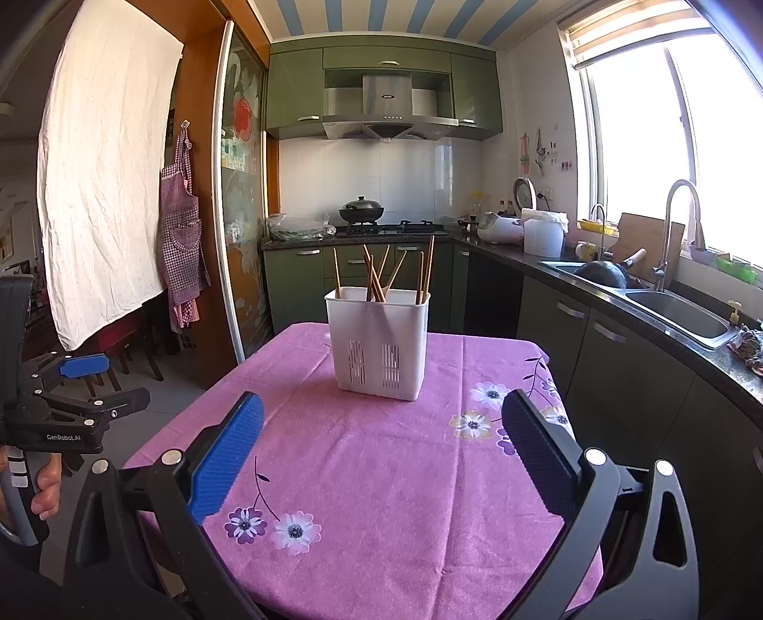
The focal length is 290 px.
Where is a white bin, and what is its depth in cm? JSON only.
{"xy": [377, 341], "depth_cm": 40.7}
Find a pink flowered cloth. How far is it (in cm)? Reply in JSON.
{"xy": [361, 507], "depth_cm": 26.1}
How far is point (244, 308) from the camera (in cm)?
155.0
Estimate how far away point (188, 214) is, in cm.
112.1
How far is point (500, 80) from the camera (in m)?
1.592
